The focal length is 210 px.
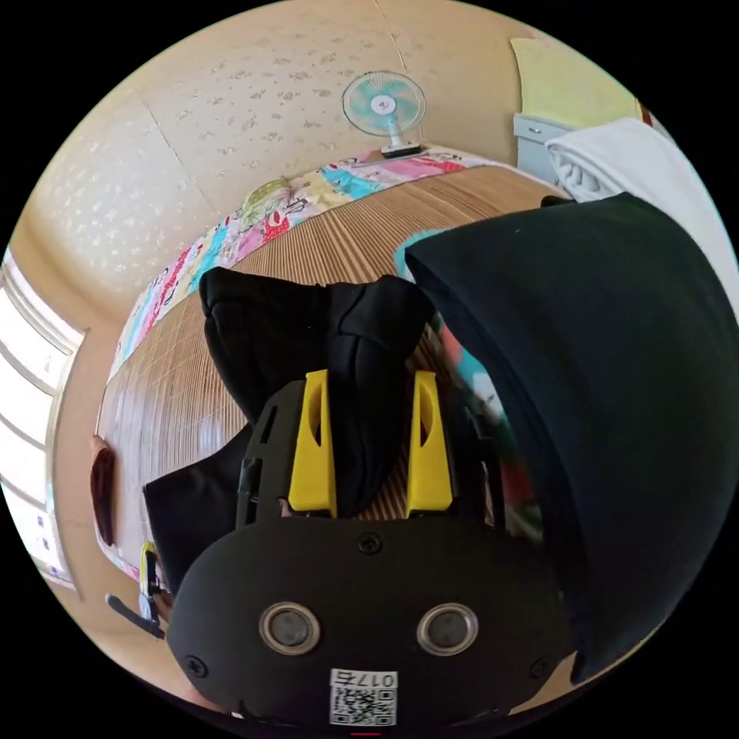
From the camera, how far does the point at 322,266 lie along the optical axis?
0.389 meters

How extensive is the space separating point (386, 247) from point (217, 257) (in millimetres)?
709

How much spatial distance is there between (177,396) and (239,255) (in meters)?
0.487

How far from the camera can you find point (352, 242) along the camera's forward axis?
40.1cm

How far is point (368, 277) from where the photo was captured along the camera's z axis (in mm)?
344

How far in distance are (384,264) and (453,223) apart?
7.21 inches

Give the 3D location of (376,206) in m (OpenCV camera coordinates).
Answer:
(0.014, -0.439, 0.453)

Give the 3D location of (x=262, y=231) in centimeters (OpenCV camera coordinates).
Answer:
(-37.6, -50.6, 58.9)

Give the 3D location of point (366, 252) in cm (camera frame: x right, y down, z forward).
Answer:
(-0.9, -24.3, 37.7)

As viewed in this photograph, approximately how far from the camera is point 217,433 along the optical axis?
0.290 m

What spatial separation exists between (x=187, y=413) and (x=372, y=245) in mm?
495

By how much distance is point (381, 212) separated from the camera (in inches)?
17.01

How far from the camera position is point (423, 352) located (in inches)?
10.36

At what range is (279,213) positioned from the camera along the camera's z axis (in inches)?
24.56

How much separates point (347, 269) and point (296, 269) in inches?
5.02

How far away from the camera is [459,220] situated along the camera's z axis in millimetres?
356

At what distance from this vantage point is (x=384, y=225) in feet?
1.325
